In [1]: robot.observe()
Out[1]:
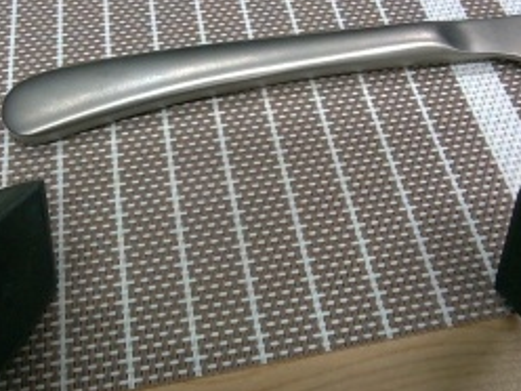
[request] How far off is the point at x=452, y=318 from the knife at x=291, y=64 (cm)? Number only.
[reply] 6.8
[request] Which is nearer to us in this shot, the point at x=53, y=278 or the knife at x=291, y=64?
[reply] point at x=53, y=278
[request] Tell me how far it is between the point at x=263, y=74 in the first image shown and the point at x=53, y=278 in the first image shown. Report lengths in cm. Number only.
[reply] 6.7
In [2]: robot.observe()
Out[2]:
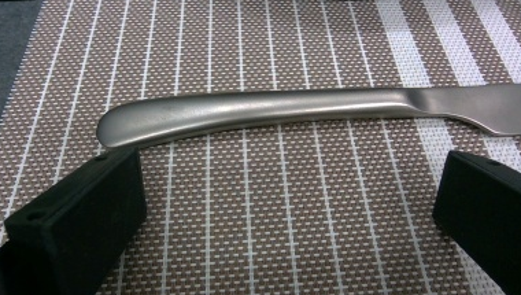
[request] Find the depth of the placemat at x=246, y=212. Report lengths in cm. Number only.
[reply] 9.5
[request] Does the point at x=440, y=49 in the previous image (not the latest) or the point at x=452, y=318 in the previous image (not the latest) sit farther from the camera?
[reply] point at x=440, y=49 in the previous image (not the latest)
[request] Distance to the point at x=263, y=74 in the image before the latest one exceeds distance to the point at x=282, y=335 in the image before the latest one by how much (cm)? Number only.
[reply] 2.1
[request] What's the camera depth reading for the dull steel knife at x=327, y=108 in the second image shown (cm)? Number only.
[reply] 10.6
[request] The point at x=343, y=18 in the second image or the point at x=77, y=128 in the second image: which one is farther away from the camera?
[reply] point at x=343, y=18 in the second image
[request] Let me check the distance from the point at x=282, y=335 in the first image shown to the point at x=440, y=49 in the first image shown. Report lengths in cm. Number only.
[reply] 8.2
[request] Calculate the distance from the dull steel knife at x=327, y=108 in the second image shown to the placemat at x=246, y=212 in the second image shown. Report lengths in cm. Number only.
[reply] 4.6
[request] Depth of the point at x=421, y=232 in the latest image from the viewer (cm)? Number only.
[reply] 9.2
